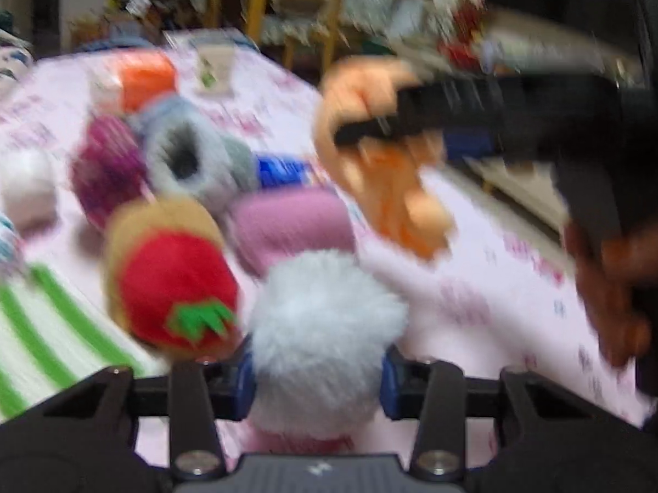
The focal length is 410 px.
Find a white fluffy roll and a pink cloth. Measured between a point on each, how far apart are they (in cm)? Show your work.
White fluffy roll: at (326, 323), depth ≈ 12.3 cm
Pink cloth: at (277, 224), depth ≈ 24.9 cm
Difference in the image plane ≈ 4.6 cm
Depth difference = 24.9 − 12.3 = 12.6 cm
Straight-line distance = √(difference in the image plane² + depth difference²) = √(4.6² + 12.6²) = 13.4 cm
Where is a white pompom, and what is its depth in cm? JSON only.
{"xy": [27, 180], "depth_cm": 23.5}
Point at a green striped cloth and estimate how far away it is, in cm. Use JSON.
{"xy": [36, 338], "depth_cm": 17.9}
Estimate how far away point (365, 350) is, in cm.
12.2
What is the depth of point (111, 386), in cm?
8.4
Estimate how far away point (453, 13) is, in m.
1.527
